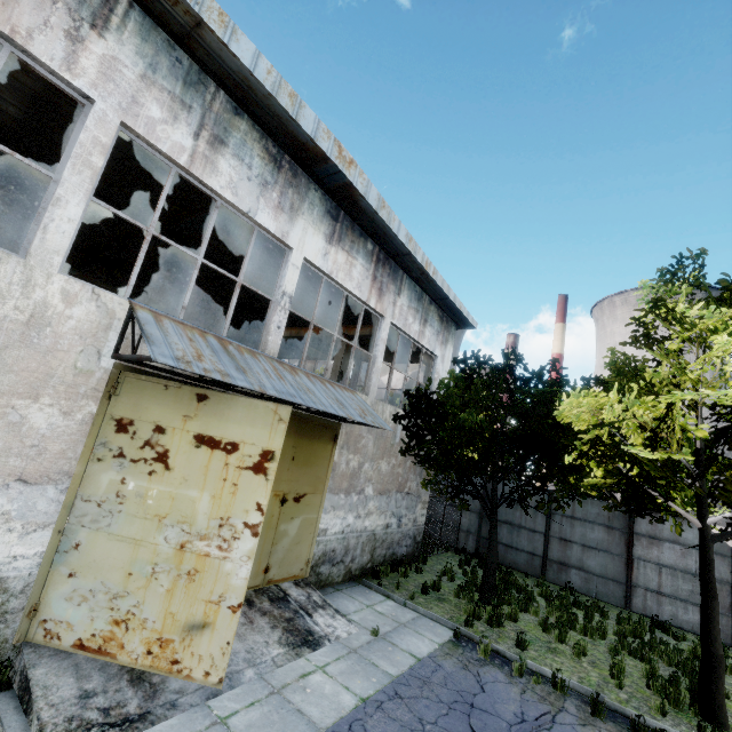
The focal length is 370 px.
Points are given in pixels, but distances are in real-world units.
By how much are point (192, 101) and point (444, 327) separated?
1127cm

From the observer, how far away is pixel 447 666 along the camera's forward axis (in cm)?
740

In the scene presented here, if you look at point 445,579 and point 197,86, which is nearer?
point 197,86

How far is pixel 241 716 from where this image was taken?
506 centimetres

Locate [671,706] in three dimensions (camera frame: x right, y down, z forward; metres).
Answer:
(6.31, 7.02, 7.55)

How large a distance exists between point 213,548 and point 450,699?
4979 millimetres

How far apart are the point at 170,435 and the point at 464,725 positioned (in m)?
6.51

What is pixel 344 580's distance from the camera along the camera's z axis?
10633 mm

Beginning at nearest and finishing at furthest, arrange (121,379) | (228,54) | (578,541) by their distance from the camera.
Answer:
(121,379) → (228,54) → (578,541)

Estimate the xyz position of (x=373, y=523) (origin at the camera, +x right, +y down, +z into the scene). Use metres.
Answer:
(0.24, 5.02, 11.69)

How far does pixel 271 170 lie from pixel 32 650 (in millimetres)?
9022

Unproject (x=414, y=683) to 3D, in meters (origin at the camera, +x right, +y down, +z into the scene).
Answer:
(0.88, 5.73, 6.61)

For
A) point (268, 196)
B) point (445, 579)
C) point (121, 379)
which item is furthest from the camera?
point (445, 579)

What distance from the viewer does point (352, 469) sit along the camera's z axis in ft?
35.2

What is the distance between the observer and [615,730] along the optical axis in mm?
6492

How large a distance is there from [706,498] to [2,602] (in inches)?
515

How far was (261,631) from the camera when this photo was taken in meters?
6.91

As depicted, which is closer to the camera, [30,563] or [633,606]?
[30,563]

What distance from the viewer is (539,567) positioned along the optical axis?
15.7 meters

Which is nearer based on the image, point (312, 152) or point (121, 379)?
point (121, 379)

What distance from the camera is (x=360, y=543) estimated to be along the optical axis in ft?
36.7

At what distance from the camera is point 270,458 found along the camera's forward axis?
18.1 ft

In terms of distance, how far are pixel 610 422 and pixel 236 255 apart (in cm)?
1357
